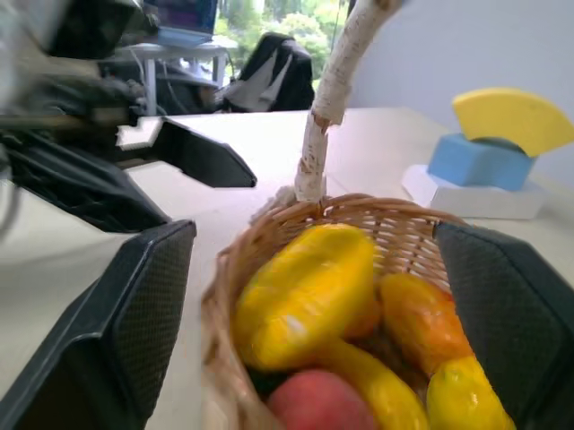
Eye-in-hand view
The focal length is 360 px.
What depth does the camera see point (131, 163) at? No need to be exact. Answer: 8 inches.
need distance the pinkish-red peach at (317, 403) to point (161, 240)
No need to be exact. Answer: 5 inches.
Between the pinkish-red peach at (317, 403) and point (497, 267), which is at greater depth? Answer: The pinkish-red peach at (317, 403).
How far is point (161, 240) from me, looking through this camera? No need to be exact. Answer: 3 inches.
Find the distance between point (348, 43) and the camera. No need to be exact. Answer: 6 inches.
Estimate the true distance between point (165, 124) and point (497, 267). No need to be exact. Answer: 7 inches.
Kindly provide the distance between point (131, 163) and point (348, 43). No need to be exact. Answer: 5 inches.
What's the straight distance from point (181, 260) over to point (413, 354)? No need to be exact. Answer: 7 inches.
